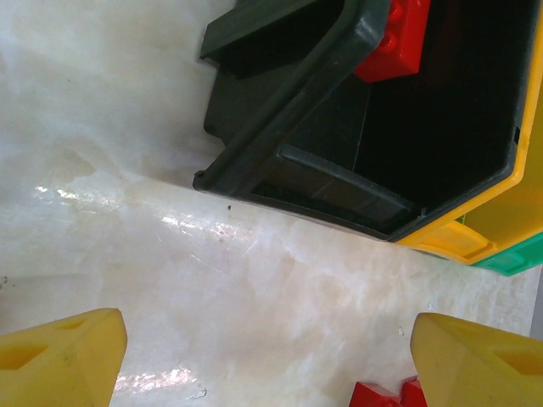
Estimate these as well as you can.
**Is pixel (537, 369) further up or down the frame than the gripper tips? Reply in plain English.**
Pixel (537, 369) is further down in the frame.

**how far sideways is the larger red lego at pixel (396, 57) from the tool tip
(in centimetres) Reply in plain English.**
Lining my fingers up with the larger red lego at pixel (396, 57) takes a sideways move of 6.3cm to the right.

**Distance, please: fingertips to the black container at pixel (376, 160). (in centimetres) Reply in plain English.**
From the end effector fingertips to the black container at pixel (376, 160) it is 12.8cm.

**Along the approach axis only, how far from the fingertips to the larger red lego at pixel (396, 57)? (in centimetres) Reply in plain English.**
The larger red lego at pixel (396, 57) lies ahead of the gripper tips, along the gripper axis, by 11.2cm.

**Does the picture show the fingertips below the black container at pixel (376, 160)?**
Yes.

